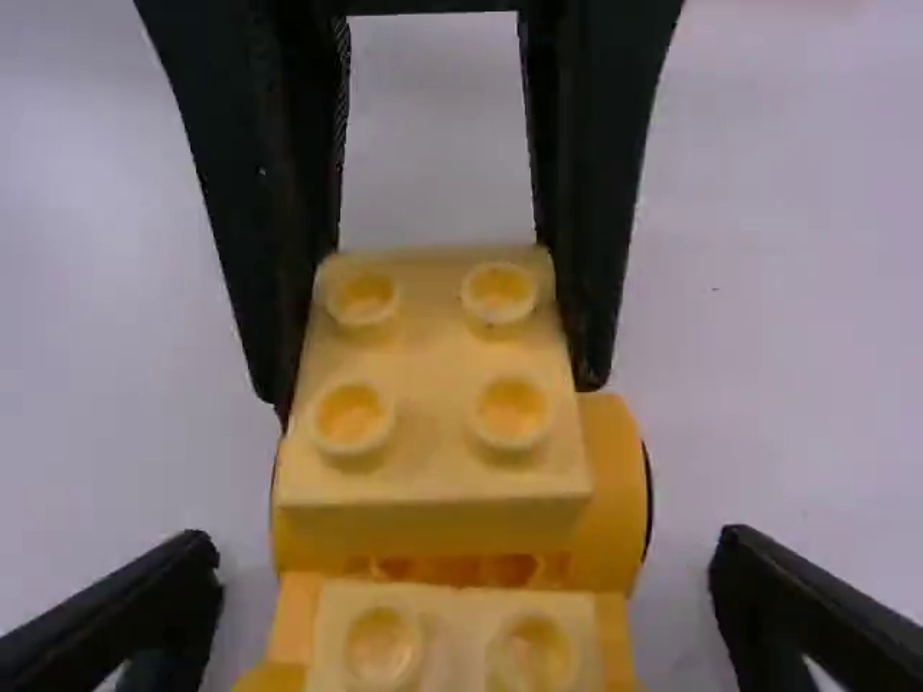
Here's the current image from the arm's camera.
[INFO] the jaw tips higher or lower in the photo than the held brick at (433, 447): lower
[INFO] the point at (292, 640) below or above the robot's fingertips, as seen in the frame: below
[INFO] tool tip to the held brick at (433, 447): 44 mm
